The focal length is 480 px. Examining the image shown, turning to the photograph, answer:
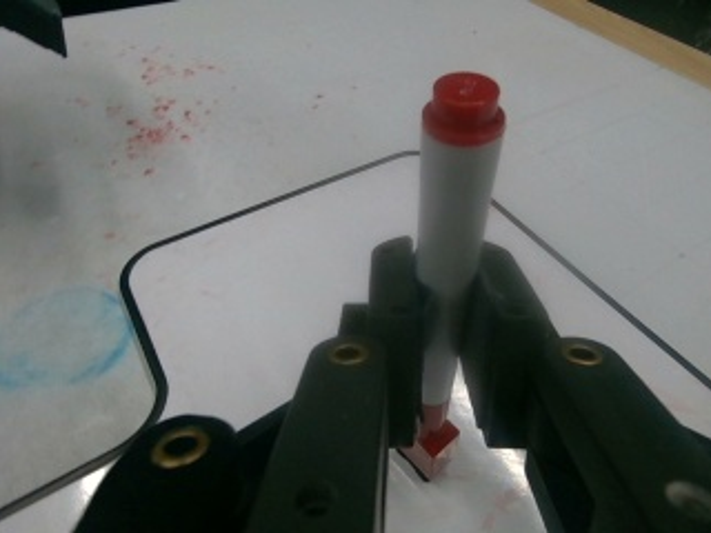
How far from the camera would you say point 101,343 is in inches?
7.28

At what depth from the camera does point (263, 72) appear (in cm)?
32.1

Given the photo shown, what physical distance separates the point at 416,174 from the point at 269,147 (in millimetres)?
82

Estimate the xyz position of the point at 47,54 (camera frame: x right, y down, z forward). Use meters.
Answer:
(-0.203, -0.141, 0.337)

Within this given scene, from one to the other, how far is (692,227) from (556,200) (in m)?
0.06

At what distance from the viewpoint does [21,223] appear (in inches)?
9.03

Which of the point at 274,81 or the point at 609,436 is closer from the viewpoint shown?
the point at 609,436

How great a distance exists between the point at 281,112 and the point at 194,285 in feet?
0.44

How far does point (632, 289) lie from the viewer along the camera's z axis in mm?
193

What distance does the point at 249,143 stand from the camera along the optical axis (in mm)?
267

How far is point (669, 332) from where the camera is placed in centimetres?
17.8

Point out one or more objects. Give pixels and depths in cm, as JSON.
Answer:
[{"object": "glossy whiteboard", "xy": [261, 289], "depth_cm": 19.4}, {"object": "red-capped marker", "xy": [458, 238], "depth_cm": 7.9}]

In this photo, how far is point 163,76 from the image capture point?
317 millimetres

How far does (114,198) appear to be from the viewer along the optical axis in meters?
0.24

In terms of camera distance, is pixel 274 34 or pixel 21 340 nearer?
pixel 21 340

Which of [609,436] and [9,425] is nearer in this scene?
[609,436]

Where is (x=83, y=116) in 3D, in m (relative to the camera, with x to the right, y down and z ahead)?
(-0.154, -0.086, 0.288)

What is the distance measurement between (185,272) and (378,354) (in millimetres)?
149
